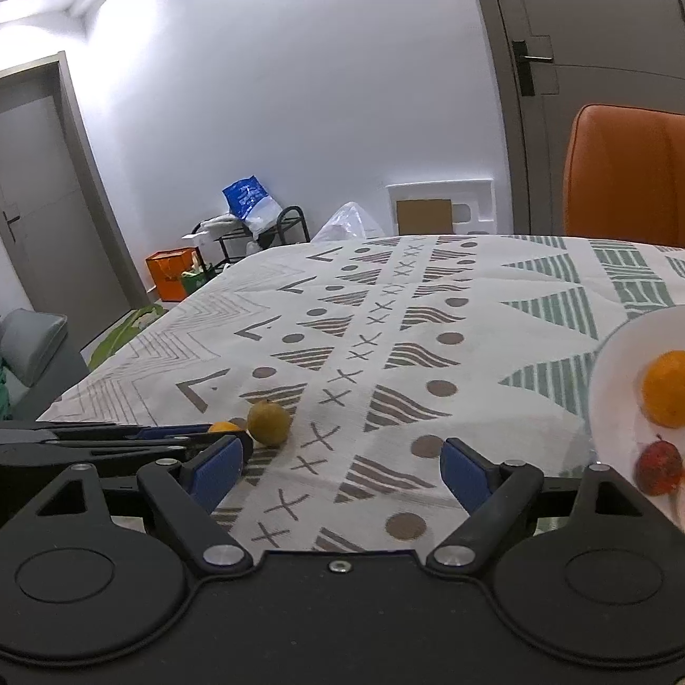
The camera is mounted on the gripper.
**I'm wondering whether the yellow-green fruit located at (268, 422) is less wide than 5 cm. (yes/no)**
Yes

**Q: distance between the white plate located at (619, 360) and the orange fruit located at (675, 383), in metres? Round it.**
Close to 0.04 m.

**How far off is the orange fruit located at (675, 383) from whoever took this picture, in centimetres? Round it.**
Its depth is about 14 cm.

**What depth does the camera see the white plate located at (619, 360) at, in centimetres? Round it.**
Its depth is about 17 cm.

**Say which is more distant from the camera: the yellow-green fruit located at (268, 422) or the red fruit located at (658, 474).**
The yellow-green fruit is more distant.

